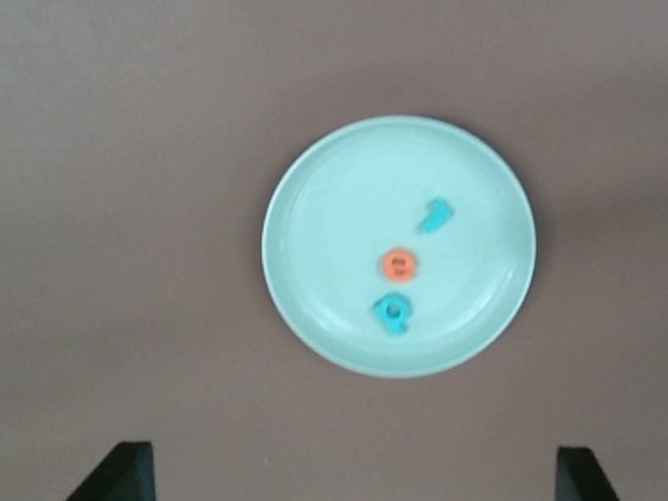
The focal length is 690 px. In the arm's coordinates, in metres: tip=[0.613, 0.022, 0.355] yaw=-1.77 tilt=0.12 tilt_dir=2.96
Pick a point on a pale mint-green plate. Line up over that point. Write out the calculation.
Pale mint-green plate: at (389, 182)
Spot straight below the gripper: (385, 180)
Gap right in the image ~ 0.003 m
Gap up in the image ~ -0.003 m
Image right, in the arm's axes = (cos(yaw), sin(yaw)) = (cos(-1.77), sin(-1.77)) = (-0.198, -0.980)
Image up, in the arm's axes = (-sin(yaw), cos(yaw)) = (0.980, -0.198)
Move = gap right * image right + gap up * image up = 0.003 * (-0.198, -0.980) + (-0.003) * (0.980, -0.198) = (-0.004, -0.002) m
Goal = tip + move = (0.613, 0.022) + (-0.004, -0.002) = (0.609, 0.020) m
Length of the move = sqrt((-0.004)**2 + (-0.002)**2) = 0.004 m
Lined up already (within 0.02 m)? 0.004 < 0.02, so yes
